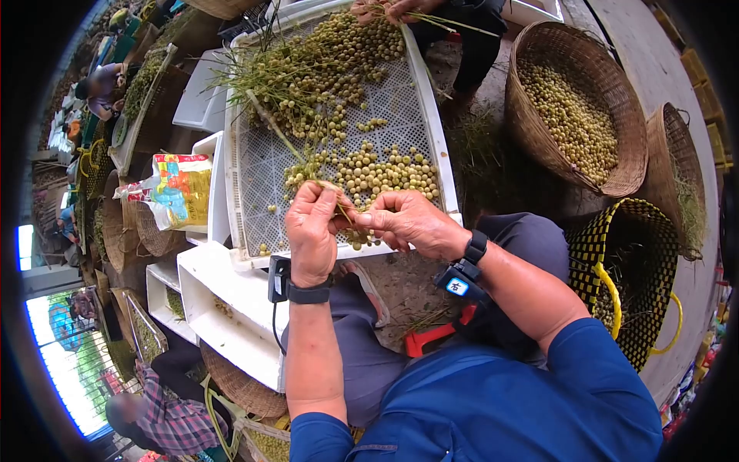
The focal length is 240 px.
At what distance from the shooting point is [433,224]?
0.967 ft

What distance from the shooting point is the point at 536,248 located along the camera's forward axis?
31.4 centimetres

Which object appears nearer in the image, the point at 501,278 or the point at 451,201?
the point at 501,278

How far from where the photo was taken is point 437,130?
1.580 ft

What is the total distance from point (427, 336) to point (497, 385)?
0.606 m

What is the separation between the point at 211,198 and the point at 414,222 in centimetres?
75.4

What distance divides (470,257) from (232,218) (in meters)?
0.590

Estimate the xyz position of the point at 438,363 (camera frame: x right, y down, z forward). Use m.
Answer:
(0.103, 0.240, 0.357)

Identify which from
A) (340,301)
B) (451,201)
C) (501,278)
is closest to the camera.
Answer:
(501,278)

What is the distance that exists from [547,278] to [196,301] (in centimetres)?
99.2

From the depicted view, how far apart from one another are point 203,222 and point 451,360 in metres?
0.904

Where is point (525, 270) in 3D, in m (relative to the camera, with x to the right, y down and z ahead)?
(0.199, 0.059, 0.276)

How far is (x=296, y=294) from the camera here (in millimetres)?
284

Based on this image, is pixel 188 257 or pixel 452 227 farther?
pixel 188 257

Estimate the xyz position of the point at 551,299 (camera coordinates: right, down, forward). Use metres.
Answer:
(0.238, 0.101, 0.254)

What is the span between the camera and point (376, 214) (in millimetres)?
307

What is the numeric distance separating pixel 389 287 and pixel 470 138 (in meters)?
0.593

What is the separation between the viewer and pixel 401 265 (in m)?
0.854

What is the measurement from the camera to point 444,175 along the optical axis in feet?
1.583

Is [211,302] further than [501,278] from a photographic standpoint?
Yes

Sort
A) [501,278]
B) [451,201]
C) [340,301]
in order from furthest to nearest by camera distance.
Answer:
1. [340,301]
2. [451,201]
3. [501,278]

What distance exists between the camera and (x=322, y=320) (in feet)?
1.047

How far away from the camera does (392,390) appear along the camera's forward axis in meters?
0.361
